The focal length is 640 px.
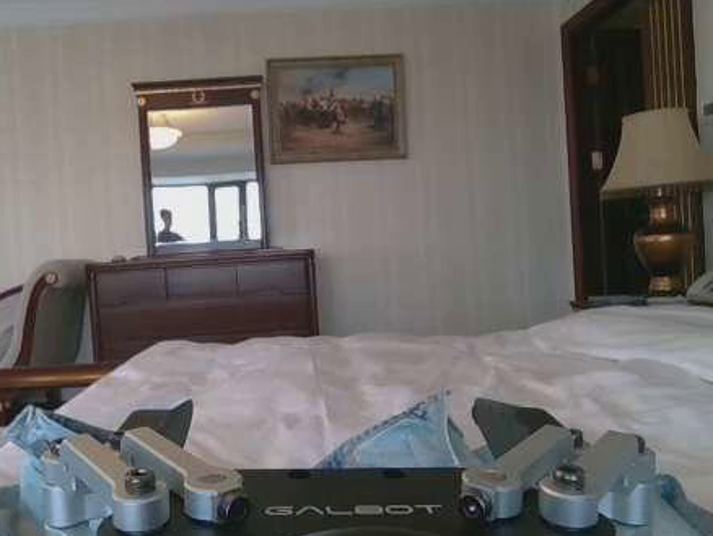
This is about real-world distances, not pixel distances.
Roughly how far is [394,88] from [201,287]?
164.6 cm

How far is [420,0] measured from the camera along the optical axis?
3.830m

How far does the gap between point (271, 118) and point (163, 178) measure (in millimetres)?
713

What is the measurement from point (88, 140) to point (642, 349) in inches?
127.50

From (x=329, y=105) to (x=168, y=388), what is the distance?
9.319 feet

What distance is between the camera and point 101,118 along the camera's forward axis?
3584 mm

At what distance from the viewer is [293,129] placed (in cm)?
373.0

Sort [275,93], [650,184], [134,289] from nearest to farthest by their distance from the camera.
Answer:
[650,184]
[134,289]
[275,93]

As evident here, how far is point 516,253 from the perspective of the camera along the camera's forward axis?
3921 mm

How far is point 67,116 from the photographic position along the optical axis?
11.670 feet

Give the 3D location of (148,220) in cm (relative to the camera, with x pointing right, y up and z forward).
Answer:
(-118.7, 27.0, 358.2)

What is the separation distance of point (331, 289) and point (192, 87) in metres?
1.406

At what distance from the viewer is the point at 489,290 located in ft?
12.799

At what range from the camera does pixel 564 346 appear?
5.077ft

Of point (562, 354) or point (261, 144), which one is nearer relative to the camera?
point (562, 354)

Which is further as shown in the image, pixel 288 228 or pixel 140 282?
pixel 288 228

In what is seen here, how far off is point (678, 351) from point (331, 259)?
272.5 centimetres

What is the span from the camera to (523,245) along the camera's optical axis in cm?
392.6

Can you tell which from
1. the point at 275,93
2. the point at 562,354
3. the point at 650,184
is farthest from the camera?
the point at 275,93

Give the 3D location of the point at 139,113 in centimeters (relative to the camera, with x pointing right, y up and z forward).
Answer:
(-123.8, 88.2, 355.7)

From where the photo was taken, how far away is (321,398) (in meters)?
1.024

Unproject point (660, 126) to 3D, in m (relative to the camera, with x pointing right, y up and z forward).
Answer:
(1.144, 0.537, 2.532)
